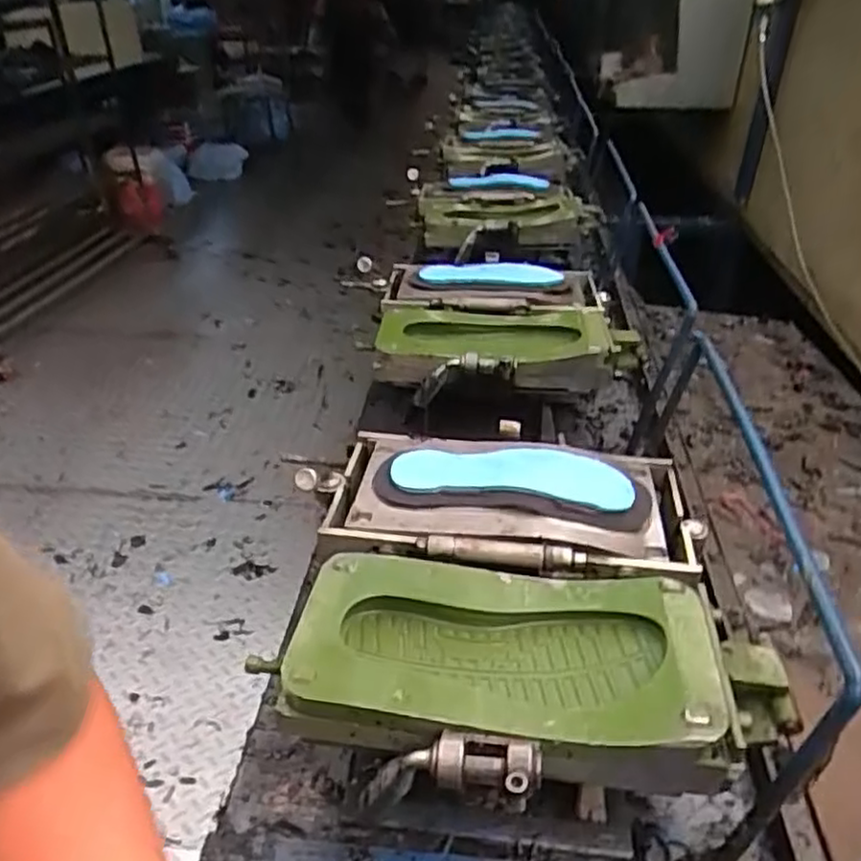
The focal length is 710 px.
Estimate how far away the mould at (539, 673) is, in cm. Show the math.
Endpoints: (288, 640), (797, 712)
Real size ≈ 42.9 cm
Apparent size = √((797 − 288)² + (712 − 640)²) = 514 px
Depth = focal length × real size / apparent size = 710 × 42.9 / 514 = 59.3 cm
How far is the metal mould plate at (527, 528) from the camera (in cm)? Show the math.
Endpoints: (321, 489), (703, 525)
Real size ≈ 41.2 cm
Apparent size = √((703 − 321)² + (525 − 489)²) = 384 px
Depth = focal length × real size / apparent size = 710 × 41.2 / 384 = 76.2 cm
